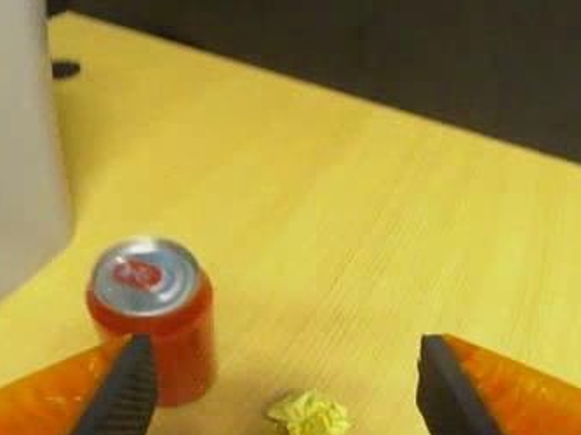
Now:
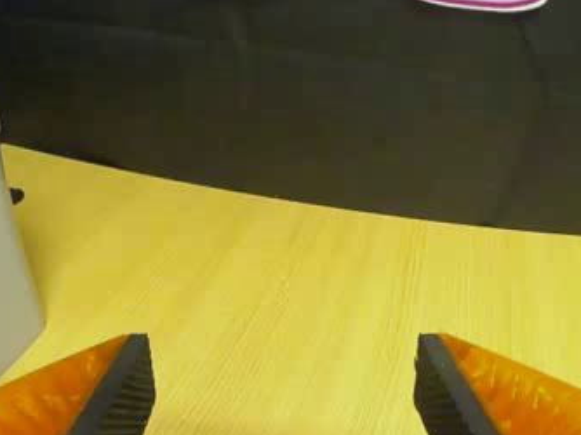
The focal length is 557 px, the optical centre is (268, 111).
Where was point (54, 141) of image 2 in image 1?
[124, 11]
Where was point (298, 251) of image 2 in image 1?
[421, 179]
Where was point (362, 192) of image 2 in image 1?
[504, 115]
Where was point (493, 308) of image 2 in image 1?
out of view
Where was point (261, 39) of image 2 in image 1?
out of view
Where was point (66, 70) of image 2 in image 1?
out of view
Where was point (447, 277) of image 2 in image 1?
out of view
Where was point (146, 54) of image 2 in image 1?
out of view
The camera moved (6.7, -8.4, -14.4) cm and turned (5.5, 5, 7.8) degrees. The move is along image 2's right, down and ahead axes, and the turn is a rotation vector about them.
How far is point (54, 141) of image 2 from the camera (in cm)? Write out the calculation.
Same point in image 1: (124, 11)
Lens distortion: too large to triangulate
Depth ≈ 74.9 cm
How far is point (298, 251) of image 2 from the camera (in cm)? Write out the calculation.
Same point in image 1: (421, 179)
Lens distortion: too large to triangulate
Depth ≈ 60.9 cm
